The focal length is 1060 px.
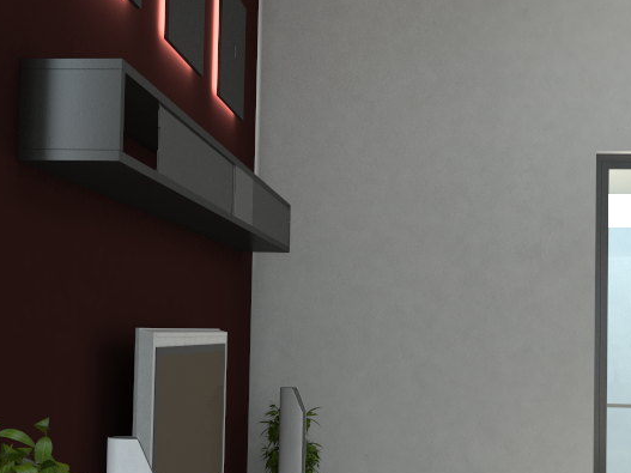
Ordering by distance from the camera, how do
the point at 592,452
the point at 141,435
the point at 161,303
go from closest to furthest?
the point at 141,435, the point at 161,303, the point at 592,452

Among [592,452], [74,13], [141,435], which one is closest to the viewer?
[74,13]

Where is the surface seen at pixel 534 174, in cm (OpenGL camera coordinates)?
(144, 41, -694)

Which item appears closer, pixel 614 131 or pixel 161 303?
pixel 161 303

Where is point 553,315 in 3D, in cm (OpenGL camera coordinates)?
(155, -51, -684)

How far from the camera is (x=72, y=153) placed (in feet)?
10.2

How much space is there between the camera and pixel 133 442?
3166 millimetres

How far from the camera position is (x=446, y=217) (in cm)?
698

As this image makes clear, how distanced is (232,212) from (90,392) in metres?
1.33

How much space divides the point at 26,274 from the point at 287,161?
158 inches

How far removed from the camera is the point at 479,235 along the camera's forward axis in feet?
22.8

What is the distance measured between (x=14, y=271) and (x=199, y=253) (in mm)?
2408

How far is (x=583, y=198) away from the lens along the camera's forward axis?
6.89 m

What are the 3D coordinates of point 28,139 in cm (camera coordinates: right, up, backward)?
(-84, 28, -314)

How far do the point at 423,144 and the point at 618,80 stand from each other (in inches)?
52.5

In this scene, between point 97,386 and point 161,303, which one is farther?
point 161,303

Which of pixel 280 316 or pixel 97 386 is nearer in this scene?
pixel 97 386

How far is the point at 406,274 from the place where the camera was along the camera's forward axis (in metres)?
6.97

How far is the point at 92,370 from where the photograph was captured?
12.6 feet

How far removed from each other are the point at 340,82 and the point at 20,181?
4.19 meters

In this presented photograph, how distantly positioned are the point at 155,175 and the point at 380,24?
396cm

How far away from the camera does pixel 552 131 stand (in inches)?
274

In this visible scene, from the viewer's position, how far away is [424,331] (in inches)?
273
